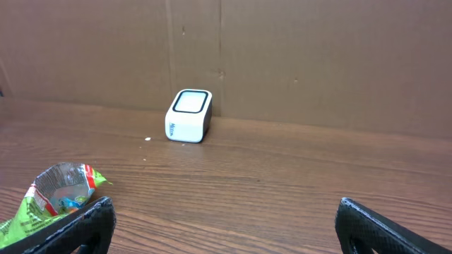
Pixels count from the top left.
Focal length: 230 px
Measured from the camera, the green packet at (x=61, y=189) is 307mm away.
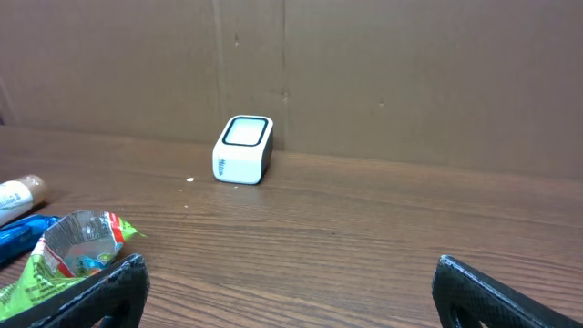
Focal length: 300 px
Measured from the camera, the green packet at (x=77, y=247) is 307mm away.
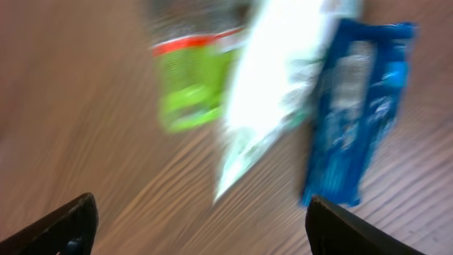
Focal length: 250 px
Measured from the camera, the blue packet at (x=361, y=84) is 197mm away.
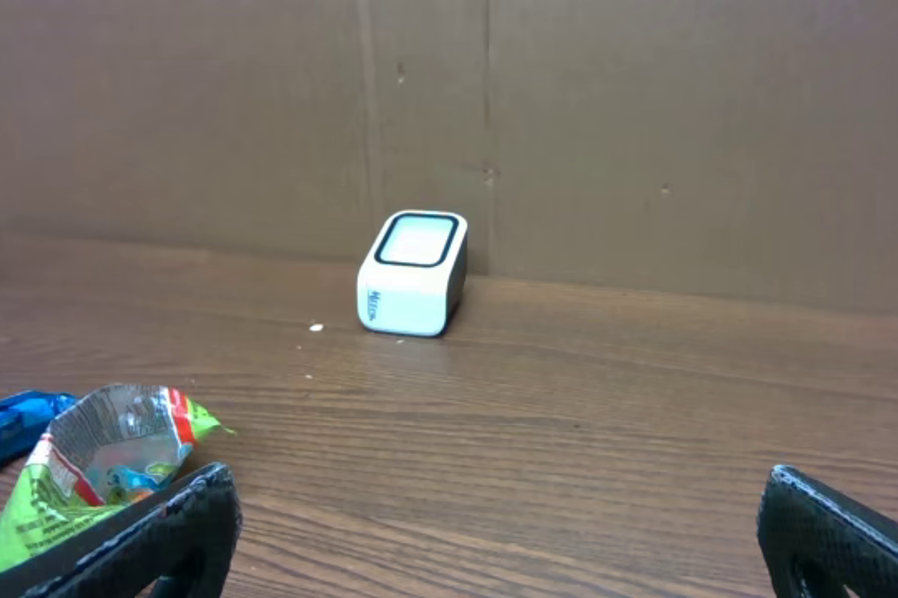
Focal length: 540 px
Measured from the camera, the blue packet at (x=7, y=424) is 351mm away.
